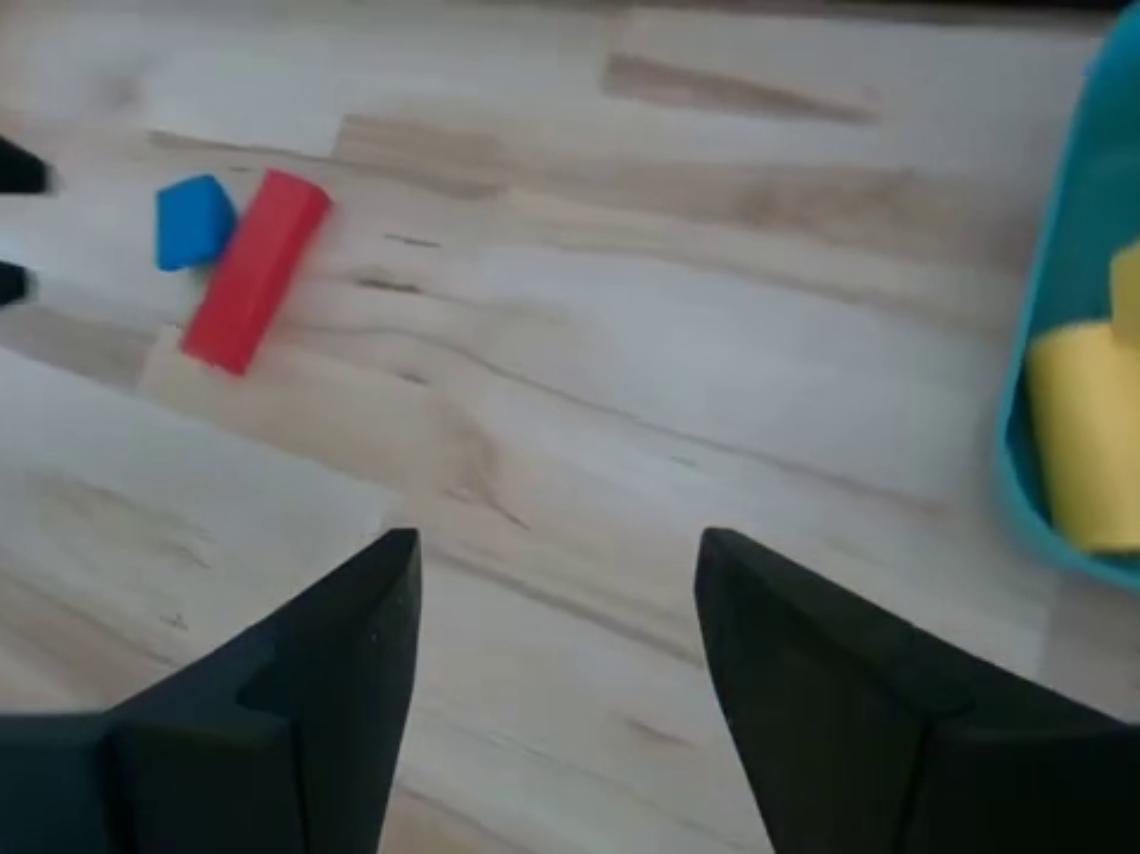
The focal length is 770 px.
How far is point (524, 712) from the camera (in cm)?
26.5
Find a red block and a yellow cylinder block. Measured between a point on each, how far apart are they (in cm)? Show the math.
Red block: at (282, 217), depth ≈ 33.4 cm
Yellow cylinder block: at (1103, 419), depth ≈ 19.9 cm
Difference in the image plane ≈ 26.7 cm
Depth difference = 33.4 - 19.9 = 13.5 cm
Straight-line distance = √(difference in the image plane² + depth difference²) = √(26.7² + 13.5²) = 29.9 cm
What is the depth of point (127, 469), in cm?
34.9
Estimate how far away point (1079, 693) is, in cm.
21.4
